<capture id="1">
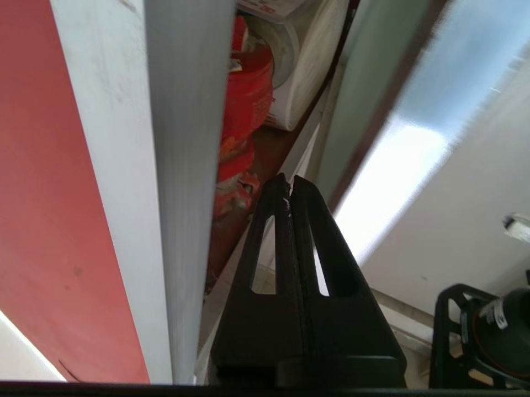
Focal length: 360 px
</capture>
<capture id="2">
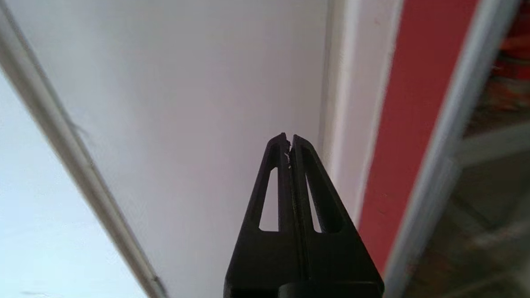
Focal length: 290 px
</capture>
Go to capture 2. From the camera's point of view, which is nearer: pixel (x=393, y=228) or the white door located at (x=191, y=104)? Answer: the white door located at (x=191, y=104)
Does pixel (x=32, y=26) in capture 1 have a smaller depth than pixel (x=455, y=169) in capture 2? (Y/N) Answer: Y
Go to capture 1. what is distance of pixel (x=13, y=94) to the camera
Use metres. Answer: ~0.117 m
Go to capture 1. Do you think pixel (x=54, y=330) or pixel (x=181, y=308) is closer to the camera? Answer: pixel (x=181, y=308)
